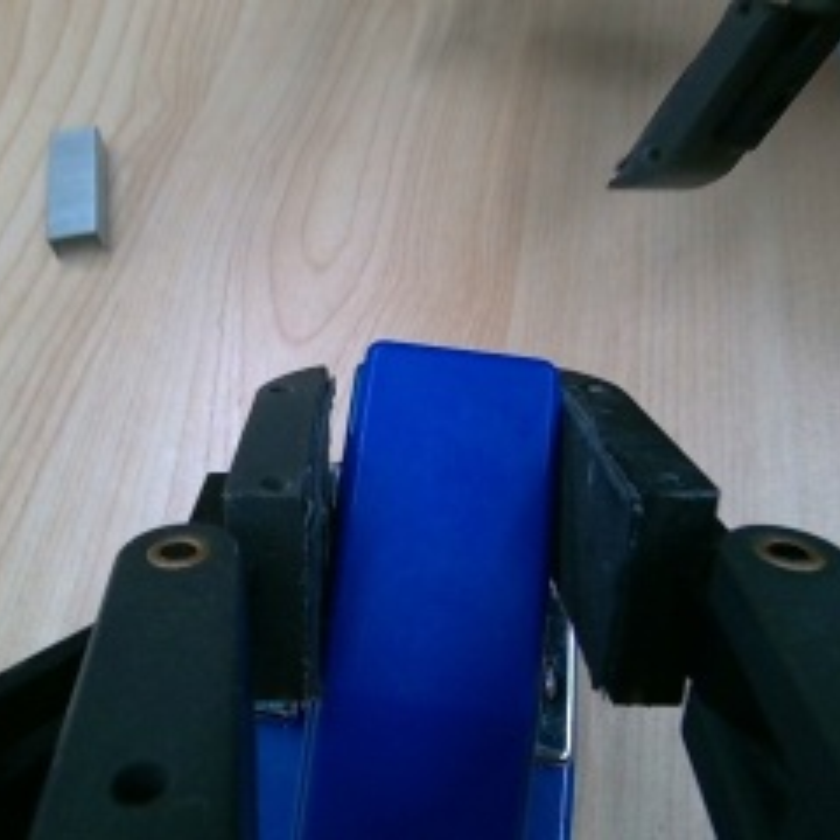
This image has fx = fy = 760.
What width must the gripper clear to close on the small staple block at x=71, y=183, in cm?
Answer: I'd put it at 1.4 cm.
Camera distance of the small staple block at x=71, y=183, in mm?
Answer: 188 mm or so.
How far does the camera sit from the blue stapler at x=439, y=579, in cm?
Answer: About 8.5 cm from the camera.
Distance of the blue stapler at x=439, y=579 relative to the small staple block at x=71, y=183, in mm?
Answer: It comes to 151 mm.
